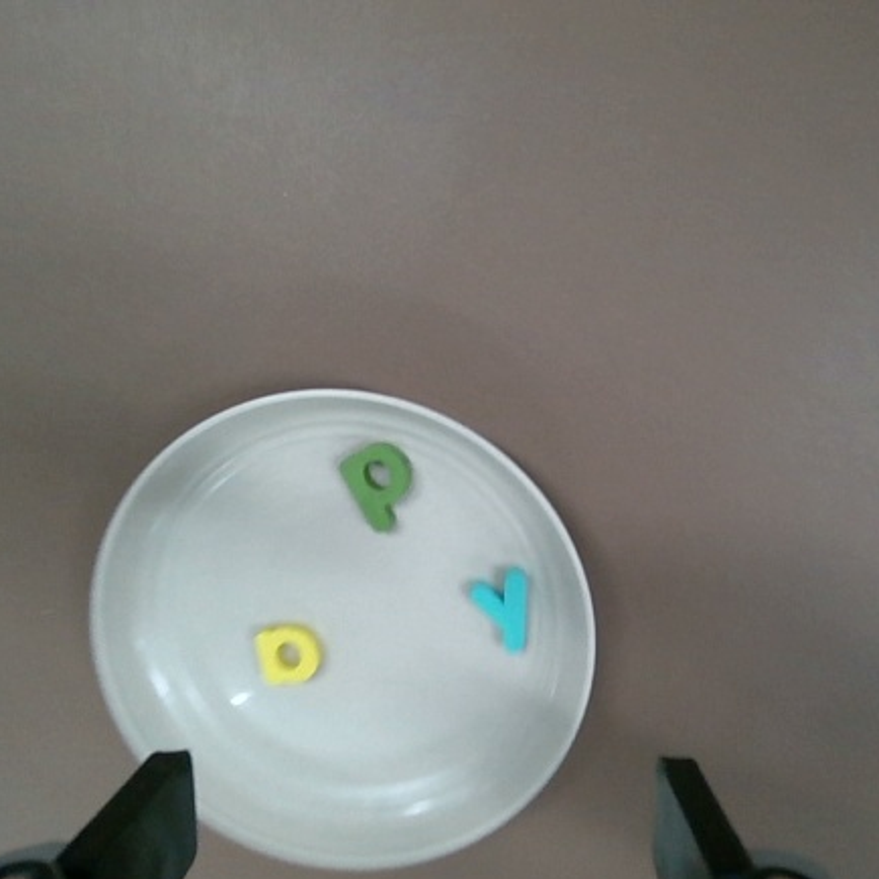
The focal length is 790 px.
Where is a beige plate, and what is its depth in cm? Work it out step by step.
Position in the image: (213, 545)
Opposite edges: (166, 450), (524, 808)
Apparent span = √((524 - 166)² + (808 - 450)²) = 506 px
Actual span ≈ 20.0 cm
Depth = focal length × actual span / apparent span = 790 × 20.0 / 506 = 31.2 cm
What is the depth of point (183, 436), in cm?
29.3
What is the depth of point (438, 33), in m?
0.285
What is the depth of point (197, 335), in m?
0.313
